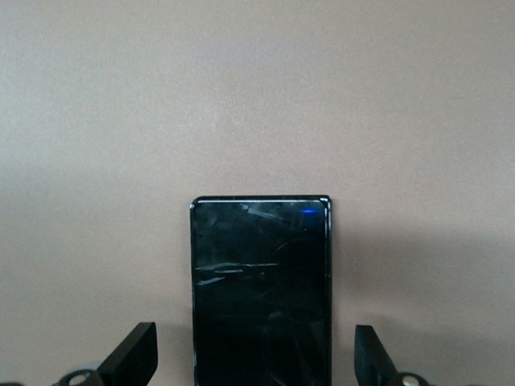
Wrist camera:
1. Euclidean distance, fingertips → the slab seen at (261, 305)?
Close to 14 millimeters.
